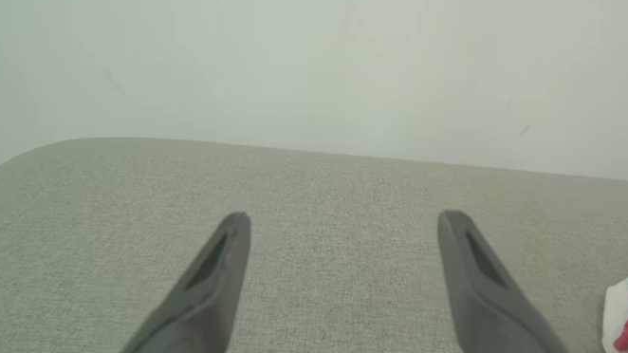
Which one's nearer, the spot at pixel (408,181) or the spot at pixel (322,247)?
spot at pixel (322,247)
Give me the direct distance from the spot at pixel (28,71) to the spot at pixel (387,139). Report lengths in millimeters. Leave out the unit.
509
How far off is the spot at pixel (322,247) from the spot at pixel (54,102) (millimeters)? Leave out the unit.
535
